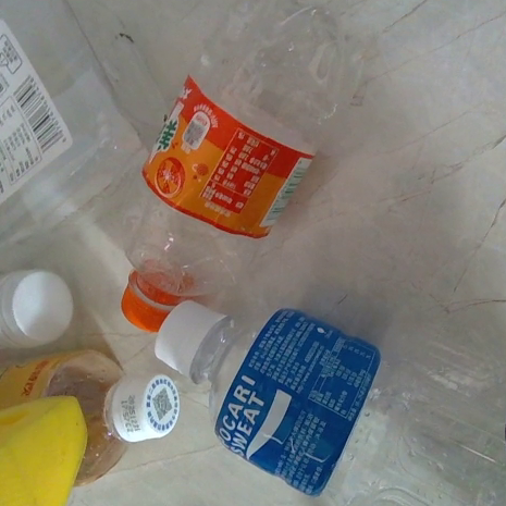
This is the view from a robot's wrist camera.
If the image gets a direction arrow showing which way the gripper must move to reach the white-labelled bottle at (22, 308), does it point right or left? left
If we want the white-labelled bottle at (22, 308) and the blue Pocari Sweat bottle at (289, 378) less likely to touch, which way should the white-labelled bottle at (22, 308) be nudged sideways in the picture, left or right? left
